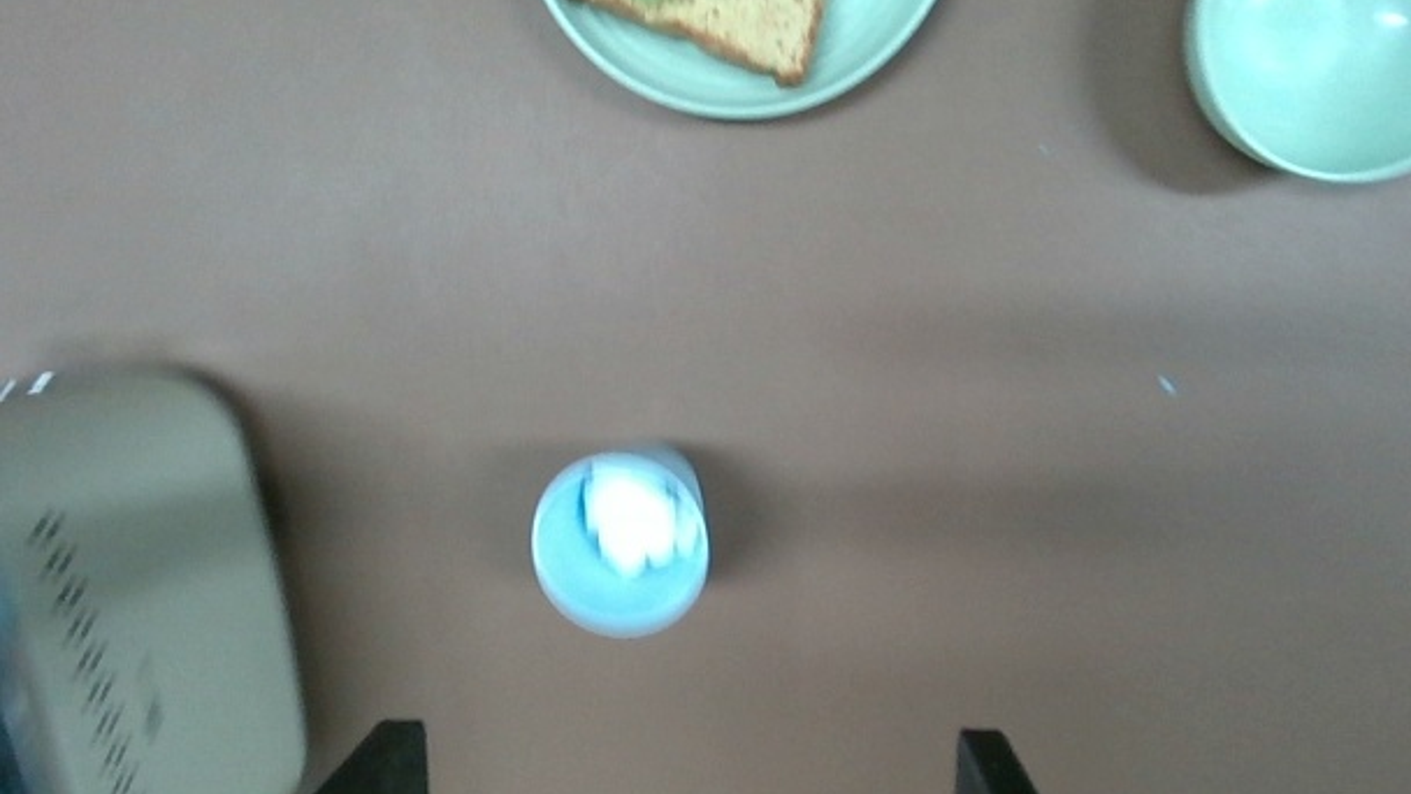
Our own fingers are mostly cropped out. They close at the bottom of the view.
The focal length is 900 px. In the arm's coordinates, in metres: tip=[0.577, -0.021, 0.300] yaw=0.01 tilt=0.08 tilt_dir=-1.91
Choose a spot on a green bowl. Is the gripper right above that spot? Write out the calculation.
Green bowl: at (1337, 3)
Where the gripper would land: (746, 460)
Error right in the image ≈ 0.271 m
Error up in the image ≈ 0.208 m
Image right, in the arm's axes = (cos(yaw), sin(yaw)) = (cos(0.01), sin(0.01)) = (1.000, 0.010)
Image up, in the arm's axes = (-sin(yaw), cos(yaw)) = (-0.010, 1.000)
Move = error right × image right + error up × image up = 0.271 × (1.000, 0.010) + 0.208 × (-0.010, 1.000) = (0.269, 0.211) m
Goal = tip + move = (0.577, -0.021) + (0.269, 0.211) = (0.846, 0.190) m
Length of the move = √(0.269² + 0.211²) = 0.342 m
Lined up (within 0.02 m)? 0.342 ≥ 0.02, so no
